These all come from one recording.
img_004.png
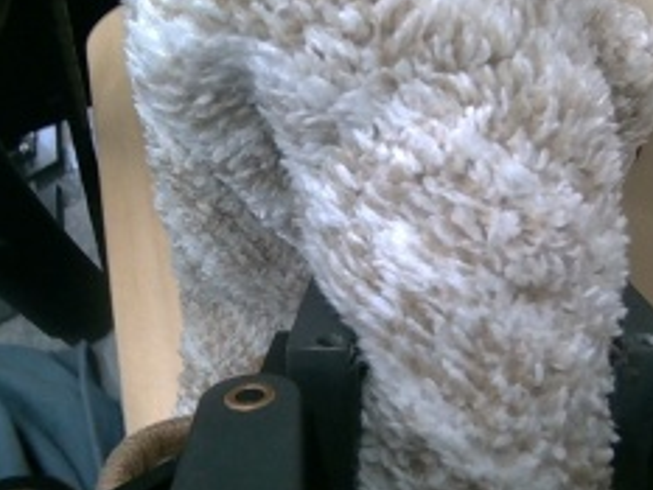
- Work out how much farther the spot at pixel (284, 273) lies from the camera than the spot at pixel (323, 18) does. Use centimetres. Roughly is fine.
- About 4 centimetres
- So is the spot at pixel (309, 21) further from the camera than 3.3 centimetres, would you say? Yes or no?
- Yes
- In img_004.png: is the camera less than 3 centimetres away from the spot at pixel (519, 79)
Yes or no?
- No
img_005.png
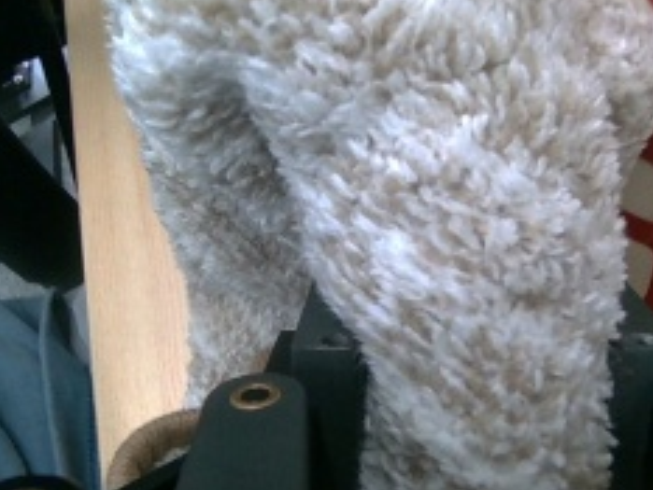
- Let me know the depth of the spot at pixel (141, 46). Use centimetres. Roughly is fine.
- About 8 centimetres
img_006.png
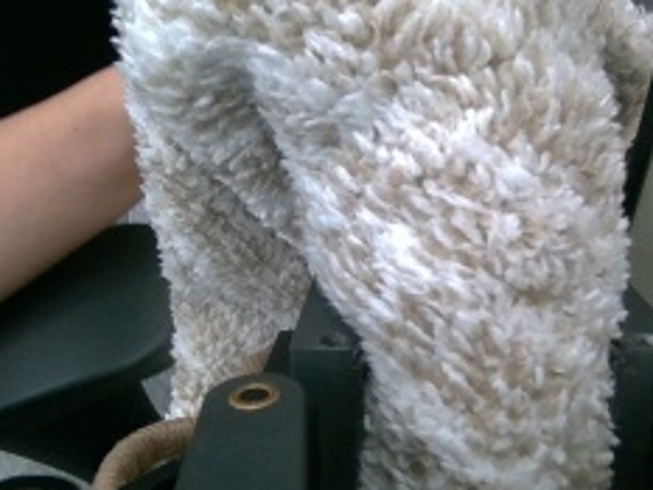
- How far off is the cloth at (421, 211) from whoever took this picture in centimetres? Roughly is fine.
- About 7 centimetres
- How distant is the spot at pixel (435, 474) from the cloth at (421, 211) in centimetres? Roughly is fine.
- About 3 centimetres
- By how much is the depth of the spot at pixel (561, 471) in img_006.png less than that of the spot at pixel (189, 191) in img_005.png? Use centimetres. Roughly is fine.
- 3 centimetres
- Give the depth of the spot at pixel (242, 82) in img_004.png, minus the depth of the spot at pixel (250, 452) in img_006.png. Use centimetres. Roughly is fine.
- 2 centimetres
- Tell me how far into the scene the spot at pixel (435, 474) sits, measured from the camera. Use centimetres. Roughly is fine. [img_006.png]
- About 7 centimetres
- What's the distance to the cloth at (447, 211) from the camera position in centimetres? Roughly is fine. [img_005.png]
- About 7 centimetres
